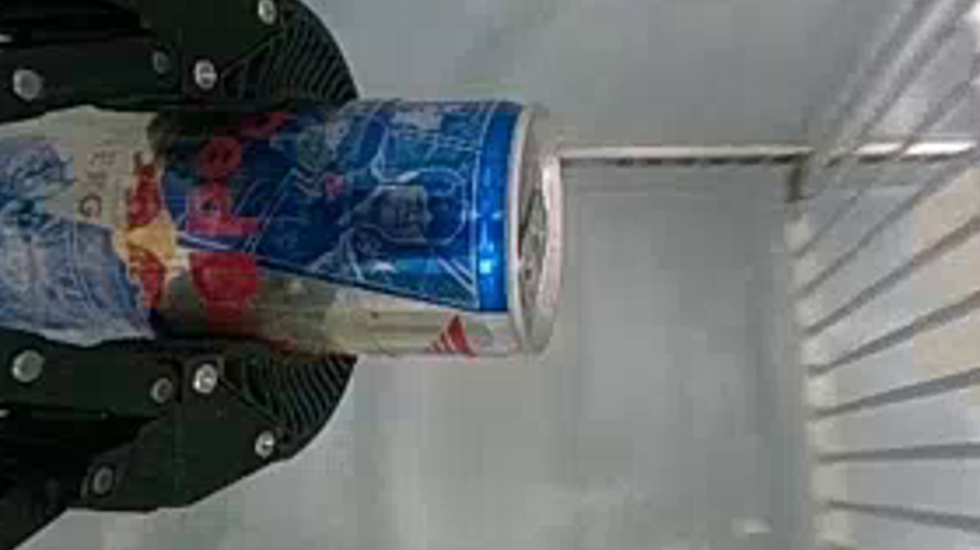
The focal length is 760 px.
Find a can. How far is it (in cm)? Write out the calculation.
Position in the image: (341, 229)
Edges: (266, 117), (266, 338)
Span in pixels = 338 - 117 = 221 px
Real span ≈ 4.3 cm
Depth = focal length * real span / span in pixels = 760 * 4.3 / 221 = 14.8 cm
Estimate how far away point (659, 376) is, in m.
0.338
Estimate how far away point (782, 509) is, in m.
0.325
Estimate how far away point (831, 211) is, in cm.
31.8
